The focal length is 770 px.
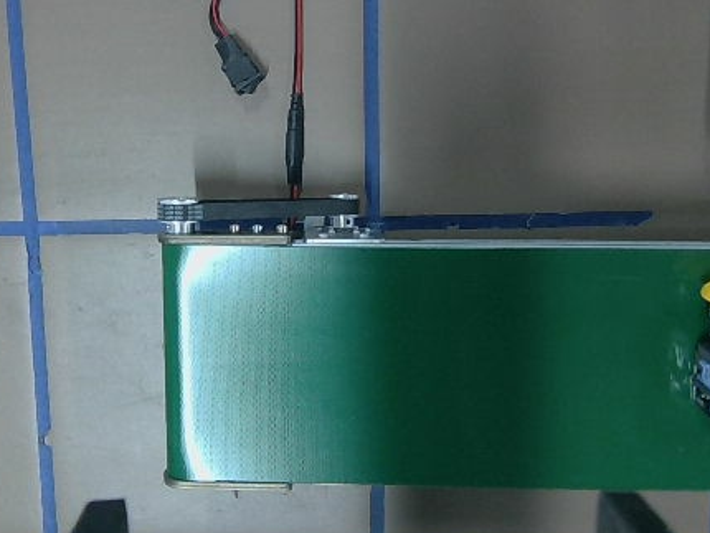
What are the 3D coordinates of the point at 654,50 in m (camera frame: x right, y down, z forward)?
(0.195, -0.141, 0.510)

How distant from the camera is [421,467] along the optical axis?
47.7cm

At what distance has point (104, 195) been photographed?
0.518m

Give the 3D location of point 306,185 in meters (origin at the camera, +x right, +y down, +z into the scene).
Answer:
(-0.033, -0.055, 0.520)

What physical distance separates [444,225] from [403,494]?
0.196 metres

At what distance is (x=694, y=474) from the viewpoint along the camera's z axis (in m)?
0.484

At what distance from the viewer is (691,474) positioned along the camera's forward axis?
483 mm

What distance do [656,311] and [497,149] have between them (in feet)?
0.467

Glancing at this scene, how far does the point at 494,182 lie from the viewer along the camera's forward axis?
0.522 m

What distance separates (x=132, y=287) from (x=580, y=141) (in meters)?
0.321

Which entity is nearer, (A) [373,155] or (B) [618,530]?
(B) [618,530]

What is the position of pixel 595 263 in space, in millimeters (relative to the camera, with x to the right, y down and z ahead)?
(140, -2, 460)

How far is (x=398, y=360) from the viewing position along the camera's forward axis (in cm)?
46.7

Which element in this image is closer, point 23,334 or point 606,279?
point 606,279

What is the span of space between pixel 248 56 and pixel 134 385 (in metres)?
0.244

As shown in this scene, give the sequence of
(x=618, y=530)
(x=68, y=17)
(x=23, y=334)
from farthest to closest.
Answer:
(x=23, y=334) > (x=68, y=17) > (x=618, y=530)

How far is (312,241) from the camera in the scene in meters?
0.457

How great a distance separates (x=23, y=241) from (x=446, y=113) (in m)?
0.306

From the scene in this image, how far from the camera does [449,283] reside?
460mm

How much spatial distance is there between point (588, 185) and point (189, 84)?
0.277m

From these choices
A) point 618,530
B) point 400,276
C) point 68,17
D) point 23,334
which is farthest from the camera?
point 23,334

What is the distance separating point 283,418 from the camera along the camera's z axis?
47.1 centimetres
